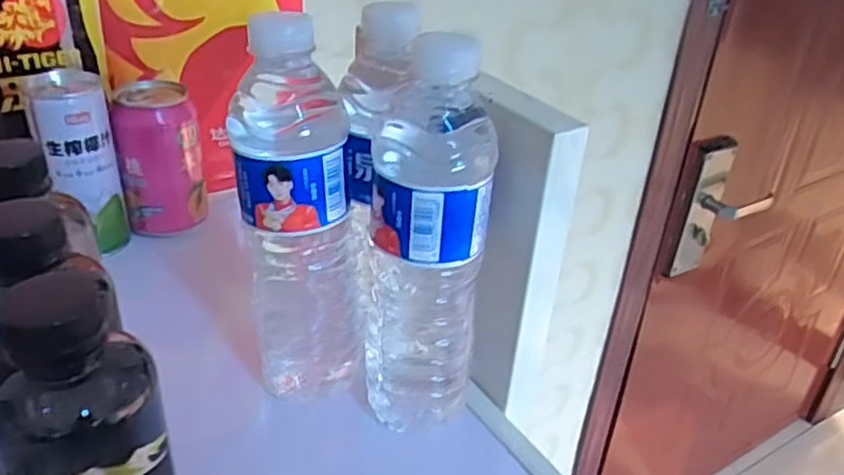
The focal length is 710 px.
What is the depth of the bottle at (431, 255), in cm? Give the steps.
Opposite edges: (438, 33), (426, 426)
True size: about 21.1 cm
Size in pixels = sqrt((438 - 426)^2 + (426 - 33)^2) = 393 px
Distance from the camera = focal length * true size / size in pixels = 710 * 21.1 / 393 = 38.1 cm
